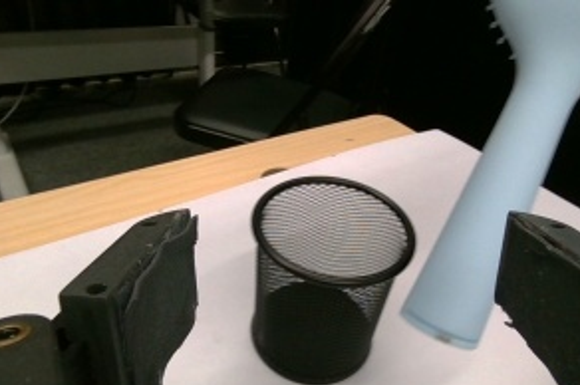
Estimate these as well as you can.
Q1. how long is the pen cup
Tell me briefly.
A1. Somewhere around 12.7 centimeters.

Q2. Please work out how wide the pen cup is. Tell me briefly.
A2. I'd say 7.4 centimeters.

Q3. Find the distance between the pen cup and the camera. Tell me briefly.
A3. I'd estimate 28.8 centimeters.

